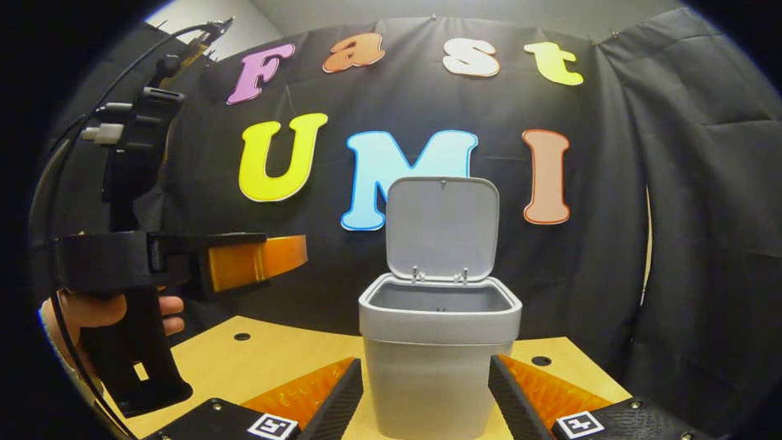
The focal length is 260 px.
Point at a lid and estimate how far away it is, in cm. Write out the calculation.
Location: (442, 209)
Edges: (386, 228), (497, 228)
Span in the image = 497 - 386 = 111 px
Actual span ≈ 19.1 cm
Depth = focal length · actual span / span in the image = 260 · 19.1 / 111 = 44.7 cm
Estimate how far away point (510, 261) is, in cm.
68.7
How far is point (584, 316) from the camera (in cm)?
68.9
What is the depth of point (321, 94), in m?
0.64
